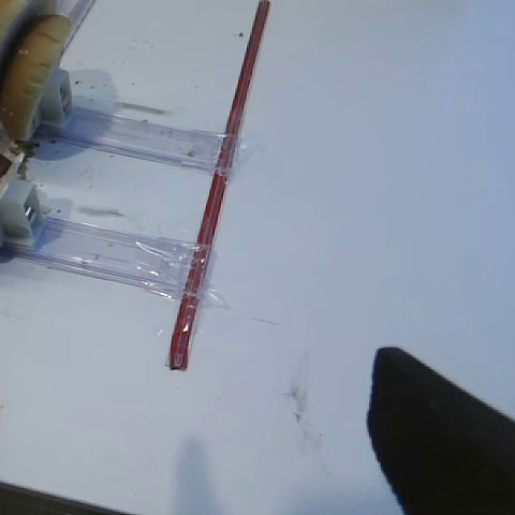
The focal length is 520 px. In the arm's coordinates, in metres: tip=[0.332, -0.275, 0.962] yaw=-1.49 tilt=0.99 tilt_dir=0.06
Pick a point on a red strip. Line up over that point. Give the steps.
Red strip: pixel (178, 358)
Spot straight below the gripper: (170, 507)
Gap right in the image ≈ 0.004 m
Gap up in the image ≈ 0.077 m
Image right, in the arm's axes = (cos(yaw), sin(yaw)) = (cos(-1.49), sin(-1.49)) = (0.081, -0.997)
Image up, in the arm's axes = (-sin(yaw), cos(yaw)) = (0.997, 0.081)
Move = gap right × image right + gap up × image up = 0.004 × (0.081, -0.997) + 0.077 × (0.997, 0.081) = (0.077, 0.002) m
Target = tip + move = (0.332, -0.275) + (0.077, 0.002) = (0.409, -0.273) m
Length of the move = √(0.077² + 0.002²) = 0.077 m
Lined up to begin with (within 0.02 m)? 0.077 ≥ 0.02, so no
